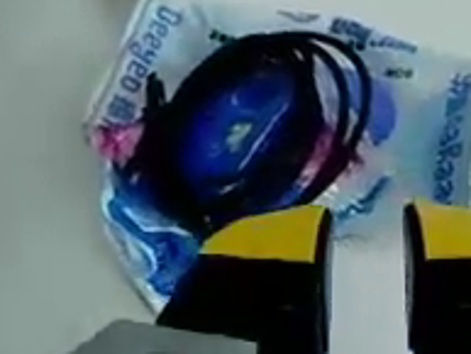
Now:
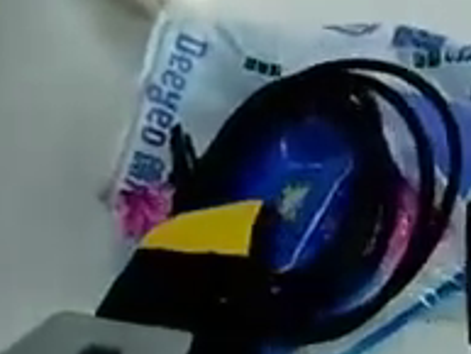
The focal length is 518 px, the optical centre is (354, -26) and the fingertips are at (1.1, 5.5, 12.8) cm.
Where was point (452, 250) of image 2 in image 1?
[357, 182]
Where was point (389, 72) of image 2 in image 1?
[325, 41]
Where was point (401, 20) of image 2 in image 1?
[339, 13]
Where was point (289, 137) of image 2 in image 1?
[240, 90]
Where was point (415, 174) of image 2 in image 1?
[335, 116]
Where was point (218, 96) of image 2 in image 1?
[185, 57]
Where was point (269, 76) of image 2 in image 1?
[228, 41]
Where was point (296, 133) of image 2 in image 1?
[246, 86]
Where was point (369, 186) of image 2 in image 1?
[299, 123]
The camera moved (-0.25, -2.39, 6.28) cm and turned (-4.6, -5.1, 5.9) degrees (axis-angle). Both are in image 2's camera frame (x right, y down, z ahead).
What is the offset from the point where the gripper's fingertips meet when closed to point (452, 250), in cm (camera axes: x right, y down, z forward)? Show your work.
Match in image 1: (357, 182)
Lens distortion: too large to triangulate
Depth by eye ≈ 16.0 cm
Right of the camera ≈ 3.4 cm
Down from the camera ≈ 9.6 cm
Offset = (right, down, depth) − fingertips = (3.4, 9.6, 16.0) − (1.1, 5.5, 12.8) = (2.3, 4.1, 3.2) cm
Is that point where the fingertips would close? no
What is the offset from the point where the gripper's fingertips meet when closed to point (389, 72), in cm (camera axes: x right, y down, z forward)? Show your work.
Match in image 1: (325, 41)
Lens distortion: small
With the camera's turn undone = (325, 41) rotated by (4.6, 5.1, -5.9) degrees = (376, -1)
Disparity in y = -1 − 72 = -73 px
Pixels from centre = -1 − (-26) = 25 px
Depth = (focal length × move down − pixels from centre × move ahead) ÷ disparity = (518 × (-2.39) − 25 × 6.28) ÷ (-73) = (-1238.02 − 157) ÷ (-73) = -1395.02 ÷ (-73) = 19.1 cm
Right of the camera = (x − centre x) × depth ÷ focal length = (389 − 354) × 19.1 ÷ 518 = 1.3 cm
Down from the camera = (y − centre y) × depth ÷ focal length = (72 − (-26)) × 19.1 ÷ 518 = 3.6 cm
Offset = (right, down, depth) − fingertips = (1.3, 3.6, 19.1) − (1.1, 5.5, 12.8) = (0.2, -1.9, 6.3) cm
Is that point where the fingertips would close? no
